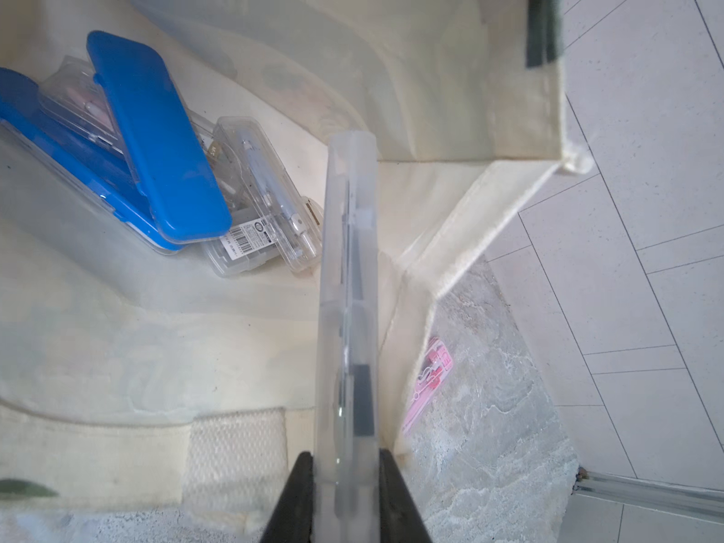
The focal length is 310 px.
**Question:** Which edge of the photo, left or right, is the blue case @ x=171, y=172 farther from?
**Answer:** Right.

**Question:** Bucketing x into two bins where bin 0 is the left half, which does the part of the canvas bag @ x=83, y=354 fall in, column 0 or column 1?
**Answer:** Column 0.

